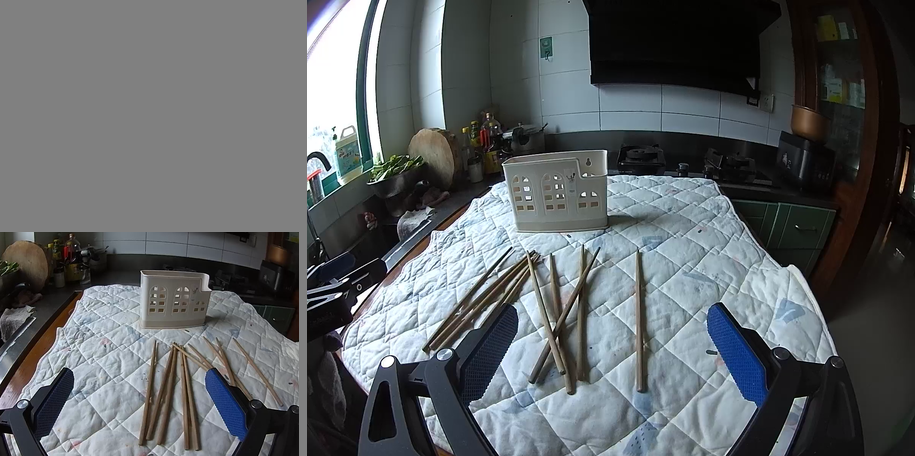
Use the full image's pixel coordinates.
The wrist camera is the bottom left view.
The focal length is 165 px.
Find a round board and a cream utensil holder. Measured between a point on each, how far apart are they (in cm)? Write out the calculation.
Round board: pixel (27, 264), depth ~ 63.4 cm
Cream utensil holder: pixel (174, 300), depth ~ 40.3 cm
Offset in the image plane ~ 68.1 cm
Depth offset = 63.4 - 40.3 = 23.1 cm
Total distance = sqrt(offset in the image plane**2 + depth offset**2) = sqrt(68.1**2 + 23.1**2) = 71.9 cm
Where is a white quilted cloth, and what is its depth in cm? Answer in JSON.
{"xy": [106, 354], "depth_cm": 34.5}
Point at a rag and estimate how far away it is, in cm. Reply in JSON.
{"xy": [14, 319], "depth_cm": 49.0}
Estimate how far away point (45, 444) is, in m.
0.157
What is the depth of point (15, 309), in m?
0.565
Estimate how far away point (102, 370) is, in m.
0.301
